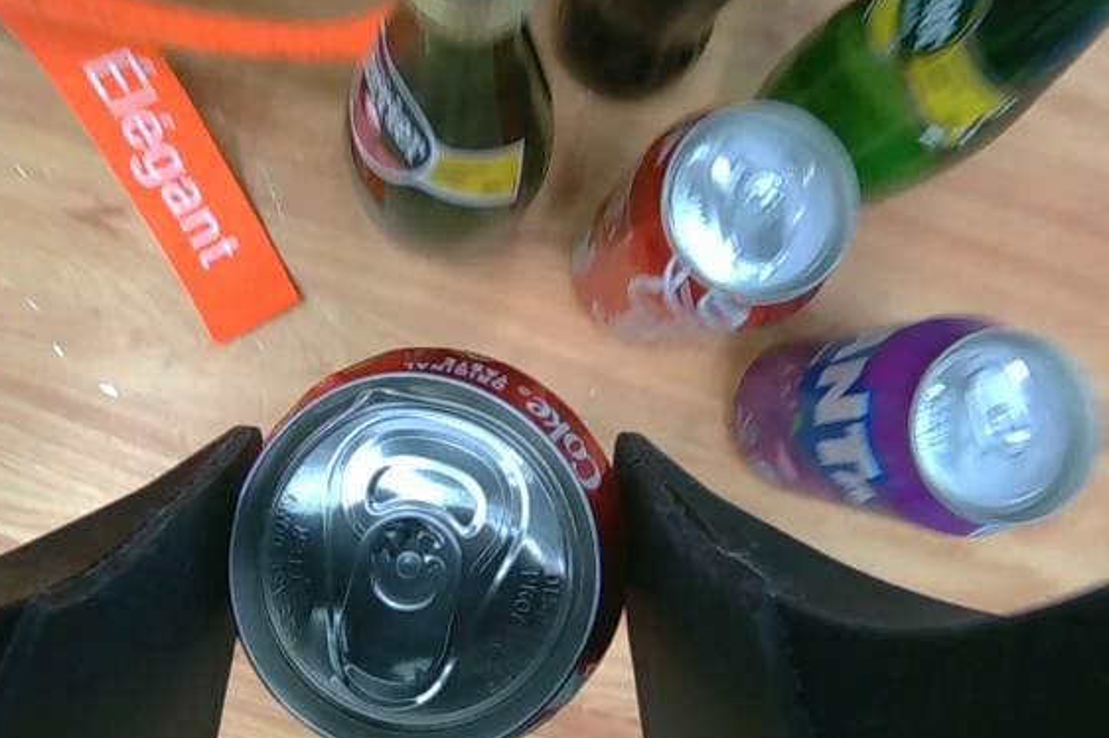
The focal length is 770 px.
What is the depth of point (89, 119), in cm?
27.3
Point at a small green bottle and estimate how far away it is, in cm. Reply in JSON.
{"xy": [940, 56], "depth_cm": 20.9}
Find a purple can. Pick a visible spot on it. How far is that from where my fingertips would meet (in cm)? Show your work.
Where the fingertips would meet: pixel (438, 453), depth ≈ 14.9 cm
Purple can: pixel (954, 425), depth ≈ 21.0 cm
Ahead = object depth − fingertip depth = 21.0 − 14.9 = 6.1 cm
Right of the fingertips ≈ 13.9 cm
Down from the fingertips ≈ 0.1 cm
Distance = √(ahead² + right² + down²) = √(6.1² + 13.9² + 0.1²) = 15.2 cm
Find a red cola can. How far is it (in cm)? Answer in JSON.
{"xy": [427, 565], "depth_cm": 10.9}
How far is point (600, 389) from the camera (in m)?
0.318
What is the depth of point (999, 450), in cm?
21.0
